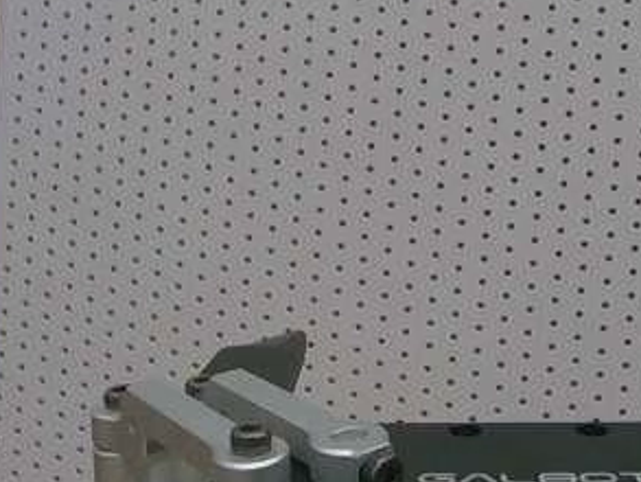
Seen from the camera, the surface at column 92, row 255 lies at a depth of 26 in.
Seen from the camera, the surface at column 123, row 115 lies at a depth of 26 in.
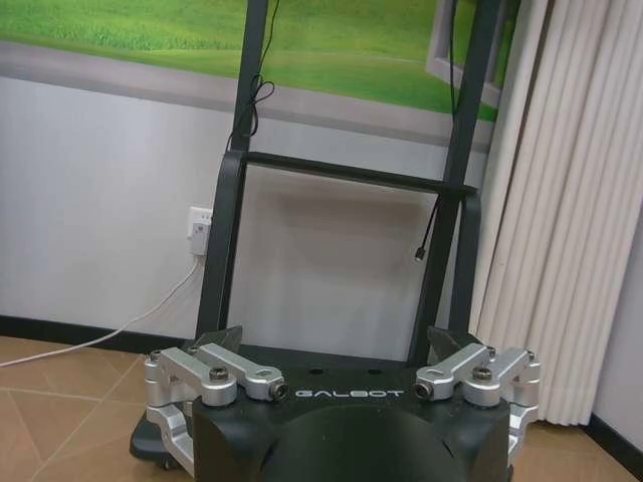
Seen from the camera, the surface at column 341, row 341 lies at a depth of 44 in.
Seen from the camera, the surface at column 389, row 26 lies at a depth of 39 in.
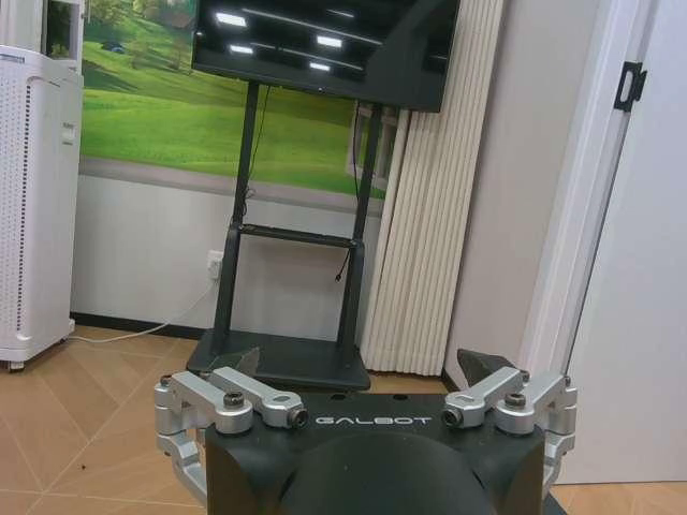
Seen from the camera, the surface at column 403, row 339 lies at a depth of 74 in.
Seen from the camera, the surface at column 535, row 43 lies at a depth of 58 in.
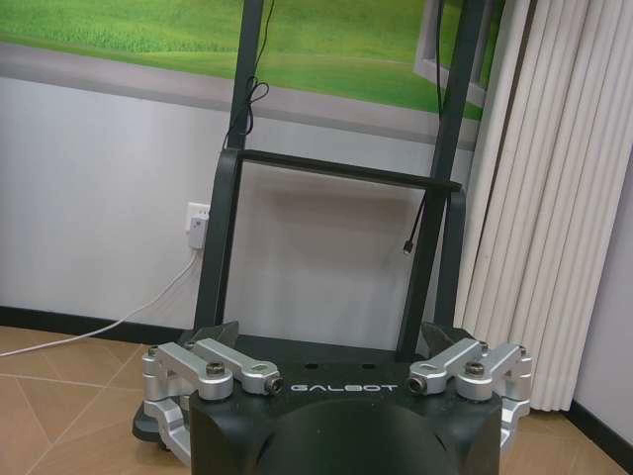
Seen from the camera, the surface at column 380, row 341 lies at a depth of 46 in.
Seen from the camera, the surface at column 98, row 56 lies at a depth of 39 in.
